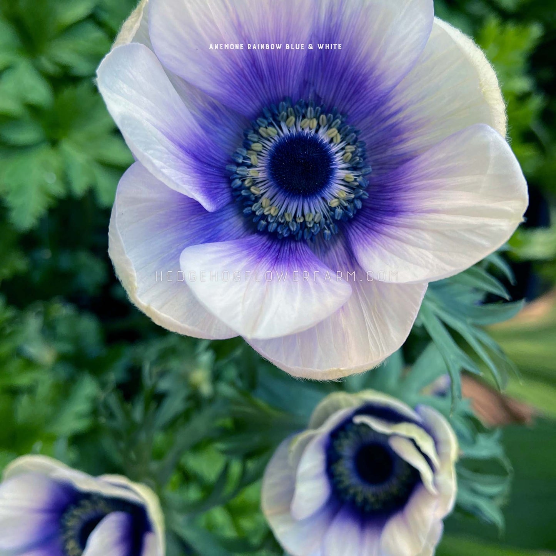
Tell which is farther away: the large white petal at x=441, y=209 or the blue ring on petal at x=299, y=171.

I'd go with the blue ring on petal.

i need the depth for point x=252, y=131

The camera is 16.2 centimeters from point x=252, y=131.

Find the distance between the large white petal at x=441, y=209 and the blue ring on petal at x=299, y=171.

roughly 3.4 centimeters

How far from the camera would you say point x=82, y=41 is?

Somewhere near 20.9 centimeters.

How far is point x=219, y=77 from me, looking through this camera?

The depth is 14.9 centimeters.

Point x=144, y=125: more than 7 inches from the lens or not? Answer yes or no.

no

